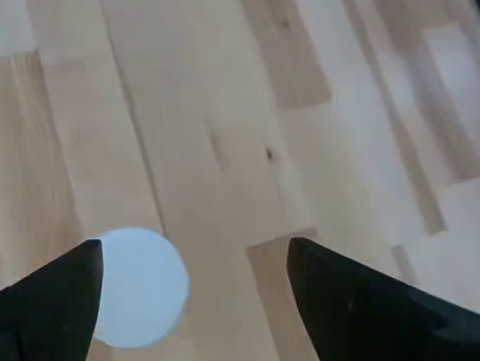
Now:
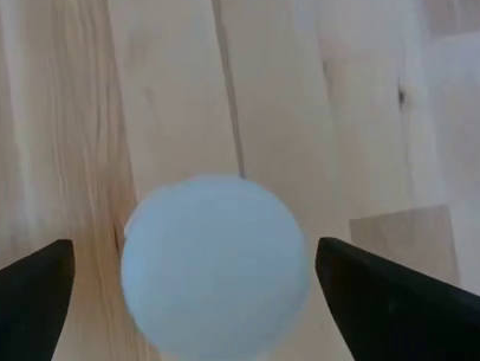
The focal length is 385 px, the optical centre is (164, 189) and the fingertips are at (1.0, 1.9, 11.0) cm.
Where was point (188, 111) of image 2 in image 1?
[117, 181]
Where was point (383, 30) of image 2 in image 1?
[250, 110]
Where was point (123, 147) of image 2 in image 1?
[73, 210]
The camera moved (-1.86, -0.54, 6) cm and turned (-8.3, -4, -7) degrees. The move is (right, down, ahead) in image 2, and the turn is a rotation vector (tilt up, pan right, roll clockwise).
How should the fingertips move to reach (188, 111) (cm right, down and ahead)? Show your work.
Match in image 1: (117, 181)
Lens distortion: small
Without the rotation = (117, 181) rotated by (8.3, 4, 7) degrees = (148, 121)
Parallax in x = 148 − 188 = -40 px
Pixels from centre = 148 − 164 = -16 px
Depth = (focal length × move right − pixels from centre × move ahead) / parallax = (385 × (-1.86) − (-16) × 6) / (-40) = (-716.1 − (-96)) / (-40) = -620.1 / (-40) = 15.5 cm
Right of the camera = (x − centre x) × depth / focal length = (188 − 164) × 15.5 / 385 = 1.0 cm
Down from the camera = (y − centre y) × depth / focal length = (111 − 189) × 15.5 / 385 = -3.1 cm
Offset = (right, down, depth) − fingertips = (1.0, -3.1, 15.5) − (1.0, 1.9, 11.0) = (0.0, -5.0, 4.5) cm
Between the fingers? no
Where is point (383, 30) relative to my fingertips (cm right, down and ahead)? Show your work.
Match in image 1: (250, 110)
Lens distortion: small
Without the rotation = (250, 110) rotated by (8.3, 4, 7) degrees = (296, 61)
Parallax in x = 296 − 383 = -87 px
Pixels from centre = 296 − 164 = 132 px
Depth = (focal length × move right − pixels from centre × move ahead) / parallax = (385 × (-1.86) − 132 × 6) / (-87) = (-716.1 − 792) / (-87) = -1508.1 / (-87) = 17.3 cm
Right of the camera ≈ 9.9 cm
Down from the camera ≈ -7.3 cm
Offset = (right, down, depth) − fingertips = (9.9, -7.3, 17.3) − (1.0, 1.9, 11.0) = (8.9, -9.2, 6.3) cm
Between the fingers? no
